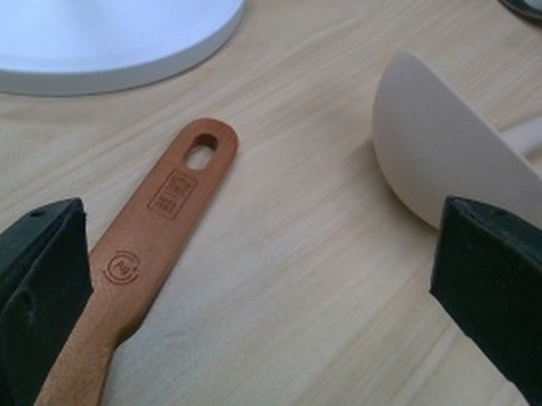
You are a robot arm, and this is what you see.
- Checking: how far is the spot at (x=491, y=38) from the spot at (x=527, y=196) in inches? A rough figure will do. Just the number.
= 8
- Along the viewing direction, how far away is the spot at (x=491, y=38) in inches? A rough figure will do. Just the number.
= 11
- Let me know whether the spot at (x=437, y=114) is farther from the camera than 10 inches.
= No
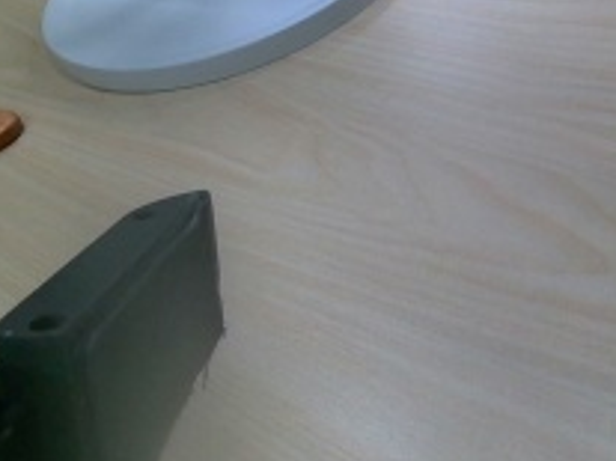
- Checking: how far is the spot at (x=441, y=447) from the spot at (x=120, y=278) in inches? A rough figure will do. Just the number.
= 4
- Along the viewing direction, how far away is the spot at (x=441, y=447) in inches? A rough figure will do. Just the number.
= 6
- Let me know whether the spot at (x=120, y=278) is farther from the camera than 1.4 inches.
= Yes
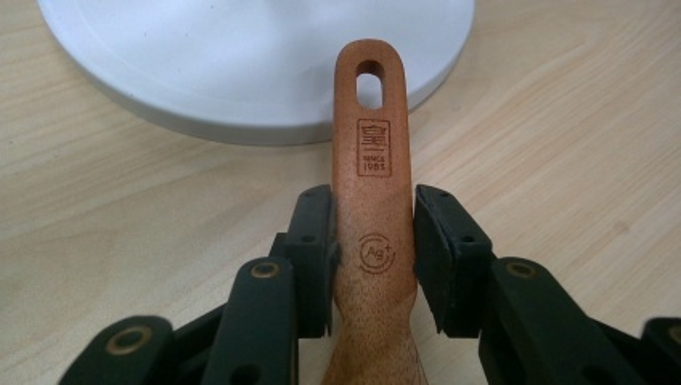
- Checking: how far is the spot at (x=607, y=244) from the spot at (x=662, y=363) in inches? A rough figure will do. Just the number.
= 4
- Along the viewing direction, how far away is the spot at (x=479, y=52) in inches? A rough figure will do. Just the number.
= 7
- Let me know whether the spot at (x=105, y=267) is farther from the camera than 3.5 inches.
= Yes
